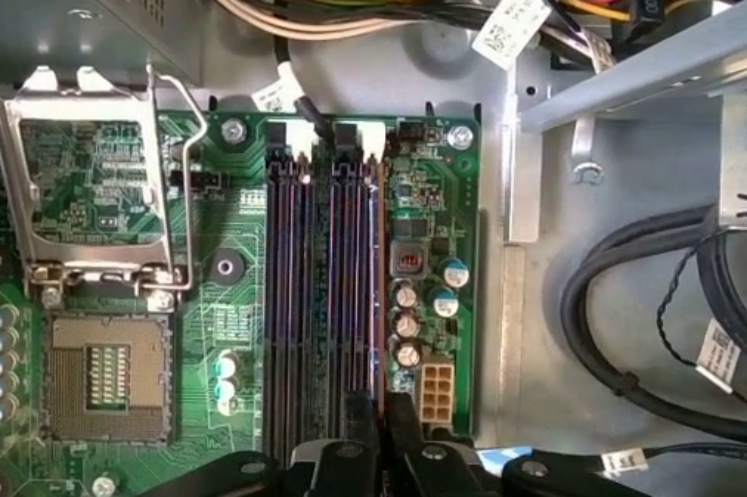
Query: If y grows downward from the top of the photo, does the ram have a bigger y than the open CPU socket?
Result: No.
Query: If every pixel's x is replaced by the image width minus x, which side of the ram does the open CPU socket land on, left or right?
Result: Right.
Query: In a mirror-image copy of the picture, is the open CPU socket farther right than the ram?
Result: Yes.
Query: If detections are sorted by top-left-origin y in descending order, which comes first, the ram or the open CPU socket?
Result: The open CPU socket.
